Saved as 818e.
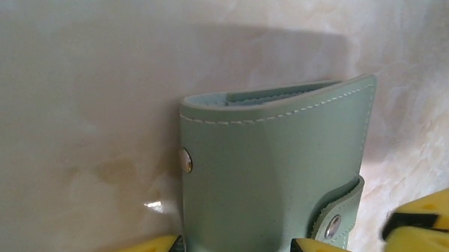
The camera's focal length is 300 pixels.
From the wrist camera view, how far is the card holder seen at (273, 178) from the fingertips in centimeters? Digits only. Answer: 2.9
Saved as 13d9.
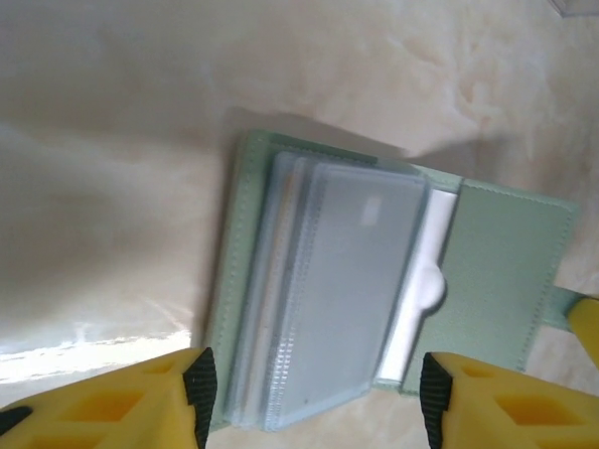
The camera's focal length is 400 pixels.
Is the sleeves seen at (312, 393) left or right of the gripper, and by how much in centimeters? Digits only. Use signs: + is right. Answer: -0.2
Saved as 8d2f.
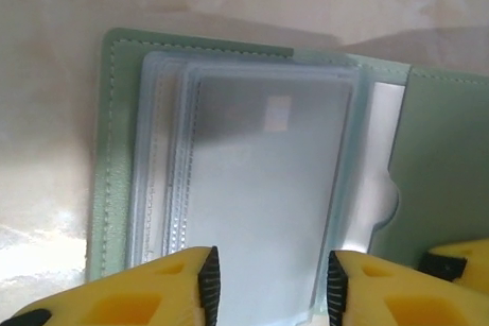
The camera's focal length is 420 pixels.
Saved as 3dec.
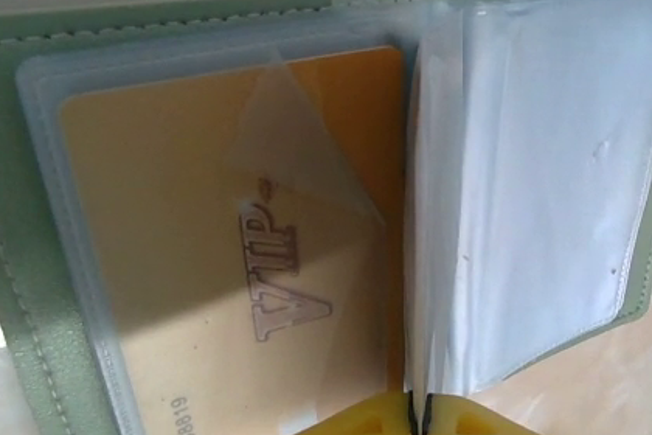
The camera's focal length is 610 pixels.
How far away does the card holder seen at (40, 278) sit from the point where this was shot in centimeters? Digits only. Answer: 9.3
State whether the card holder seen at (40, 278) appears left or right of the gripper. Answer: left
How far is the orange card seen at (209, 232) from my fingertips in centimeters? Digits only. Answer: 4.6
